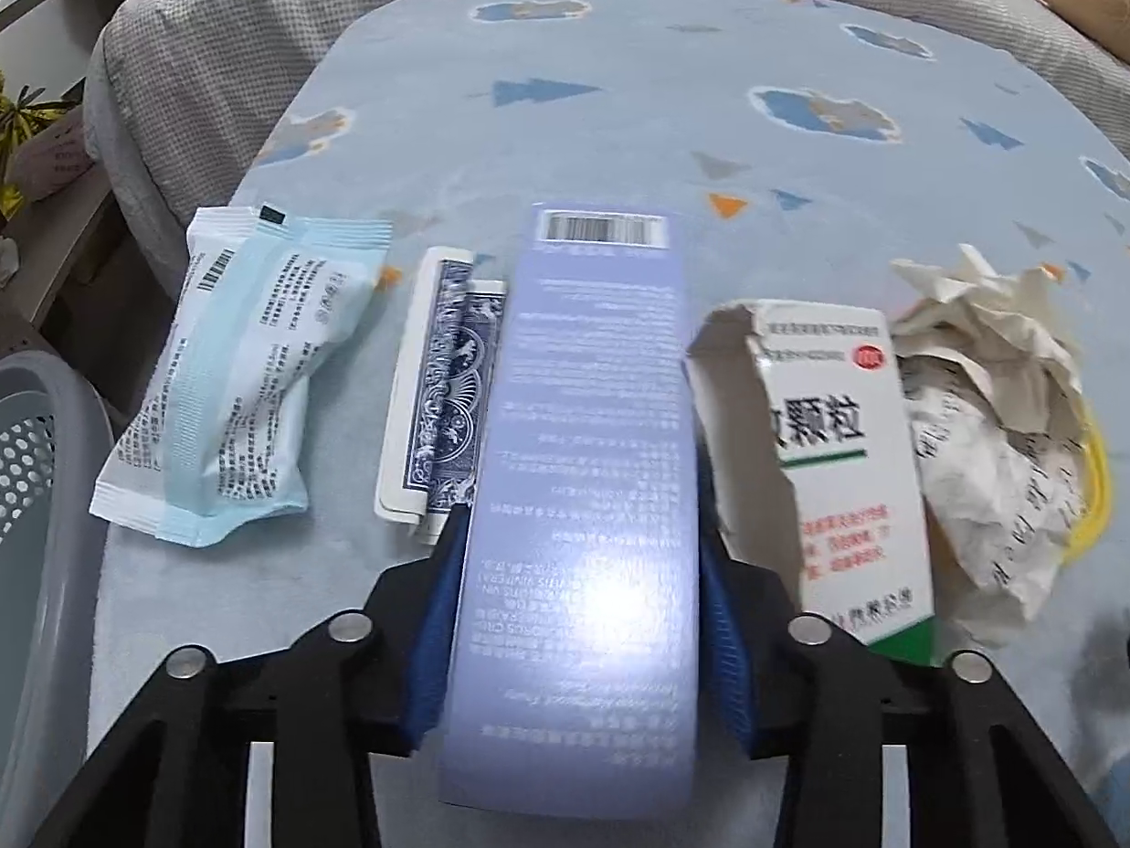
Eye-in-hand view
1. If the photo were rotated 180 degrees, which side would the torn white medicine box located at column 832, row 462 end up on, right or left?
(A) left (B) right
A
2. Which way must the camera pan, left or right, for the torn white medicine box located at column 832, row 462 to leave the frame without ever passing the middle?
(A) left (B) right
A
